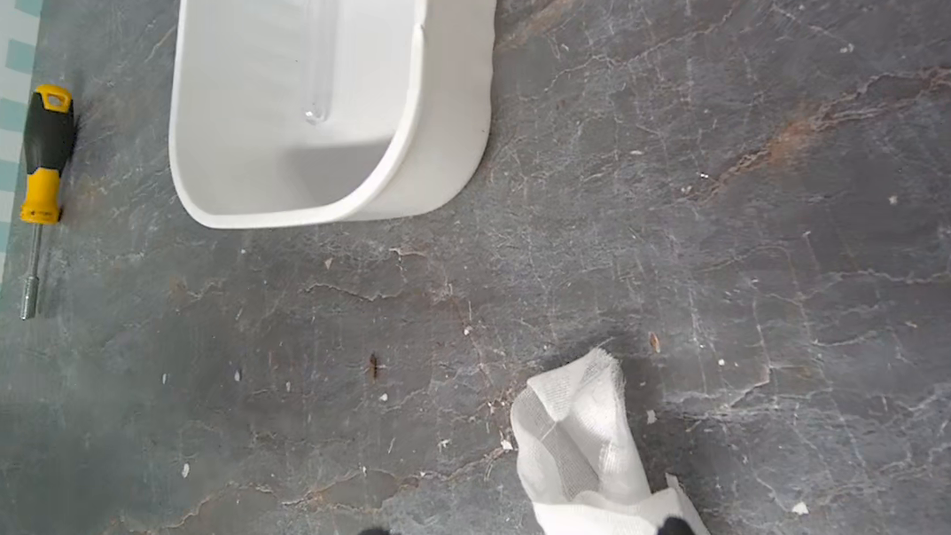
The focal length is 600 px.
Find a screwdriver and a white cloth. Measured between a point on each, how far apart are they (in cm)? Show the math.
Screwdriver: at (51, 125), depth ≈ 48.9 cm
White cloth: at (601, 513), depth ≈ 18.7 cm
Offset in the image plane ≈ 44.0 cm
Depth offset = 48.9 - 18.7 = 30.2 cm
Distance = √(offset in the image plane² + depth offset²) = √(44.0² + 30.2²) = 53.4 cm
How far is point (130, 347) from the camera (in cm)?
42.2
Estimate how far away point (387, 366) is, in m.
0.289
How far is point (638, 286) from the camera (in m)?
0.226
